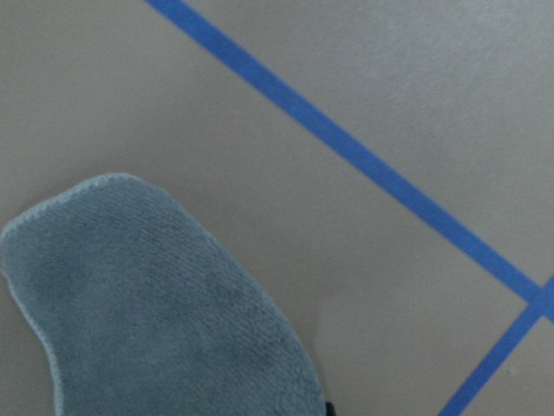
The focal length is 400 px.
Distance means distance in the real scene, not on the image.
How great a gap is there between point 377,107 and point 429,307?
0.101m

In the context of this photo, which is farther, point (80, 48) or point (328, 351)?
point (328, 351)

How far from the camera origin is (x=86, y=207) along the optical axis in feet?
0.584

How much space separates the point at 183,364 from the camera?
0.179m

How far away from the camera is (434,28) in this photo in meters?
0.182

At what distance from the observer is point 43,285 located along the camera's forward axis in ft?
0.584

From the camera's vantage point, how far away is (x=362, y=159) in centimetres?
18.7

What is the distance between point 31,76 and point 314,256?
149 mm

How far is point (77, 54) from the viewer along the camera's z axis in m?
0.173

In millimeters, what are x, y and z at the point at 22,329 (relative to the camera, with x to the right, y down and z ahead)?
(-119, 57, 185)

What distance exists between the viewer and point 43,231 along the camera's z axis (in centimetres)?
17.6

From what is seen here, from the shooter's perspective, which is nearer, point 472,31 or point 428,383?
point 472,31

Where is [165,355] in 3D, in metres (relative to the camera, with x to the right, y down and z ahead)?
(-0.051, 0.067, 0.180)

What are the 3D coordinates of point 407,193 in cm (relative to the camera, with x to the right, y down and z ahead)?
(6.2, -0.6, 19.1)

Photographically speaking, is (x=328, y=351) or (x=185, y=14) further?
(x=328, y=351)

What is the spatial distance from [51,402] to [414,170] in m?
0.205

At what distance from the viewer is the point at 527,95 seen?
188mm

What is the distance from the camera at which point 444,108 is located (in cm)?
18.7

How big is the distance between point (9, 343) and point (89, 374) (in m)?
0.042

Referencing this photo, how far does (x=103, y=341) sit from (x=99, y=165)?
3.14 inches

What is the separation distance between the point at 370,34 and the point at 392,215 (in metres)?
0.084
